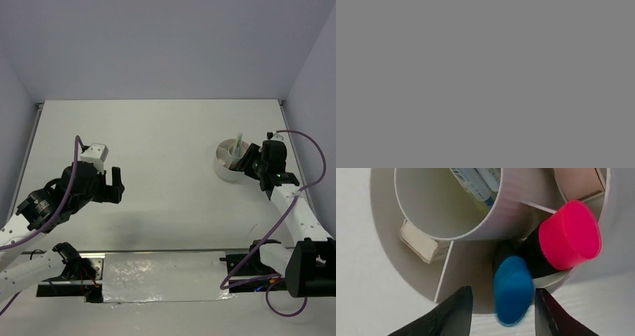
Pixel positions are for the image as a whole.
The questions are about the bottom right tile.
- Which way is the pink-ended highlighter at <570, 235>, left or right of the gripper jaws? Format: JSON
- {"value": "right"}
